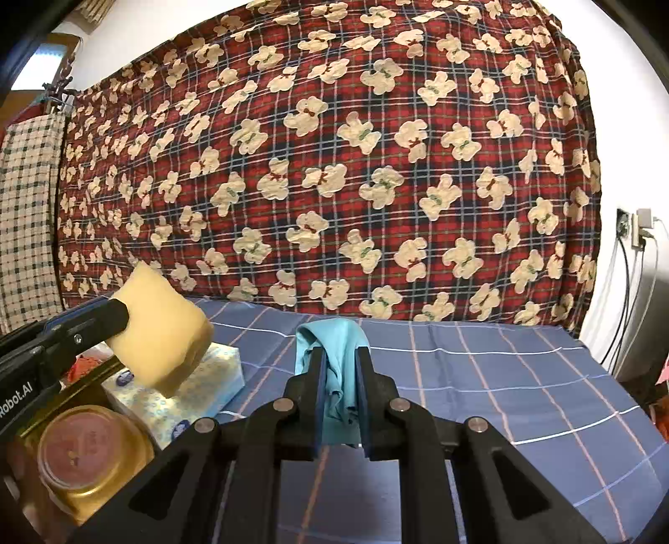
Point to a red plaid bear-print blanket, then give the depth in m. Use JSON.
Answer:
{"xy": [335, 168], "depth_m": 0.394}

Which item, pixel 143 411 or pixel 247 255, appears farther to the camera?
pixel 247 255

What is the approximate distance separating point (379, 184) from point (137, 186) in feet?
1.819

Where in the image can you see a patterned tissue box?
[197,377]

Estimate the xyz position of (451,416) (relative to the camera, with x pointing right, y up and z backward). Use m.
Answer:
(0.115, -0.130, -0.218)

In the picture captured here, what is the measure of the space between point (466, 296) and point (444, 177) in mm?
216

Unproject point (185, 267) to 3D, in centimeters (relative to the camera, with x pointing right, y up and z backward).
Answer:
(-32.9, 4.5, -48.8)

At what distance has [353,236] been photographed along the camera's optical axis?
432 mm

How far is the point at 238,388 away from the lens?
0.799 feet

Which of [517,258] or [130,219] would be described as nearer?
[517,258]

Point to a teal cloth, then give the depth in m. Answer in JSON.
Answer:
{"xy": [335, 347], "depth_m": 0.119}

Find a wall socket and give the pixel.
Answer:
(636, 234)

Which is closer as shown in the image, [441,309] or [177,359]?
[177,359]

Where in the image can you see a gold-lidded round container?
(90,456)

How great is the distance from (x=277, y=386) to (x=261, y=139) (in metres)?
0.391

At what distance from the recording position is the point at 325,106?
1.151ft

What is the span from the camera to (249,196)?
420 mm

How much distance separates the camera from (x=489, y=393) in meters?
0.246

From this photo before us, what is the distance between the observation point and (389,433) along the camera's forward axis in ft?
0.226

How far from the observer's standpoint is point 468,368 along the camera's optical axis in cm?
30.1

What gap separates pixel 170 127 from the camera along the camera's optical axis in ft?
1.311

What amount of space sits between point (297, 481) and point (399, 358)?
221mm
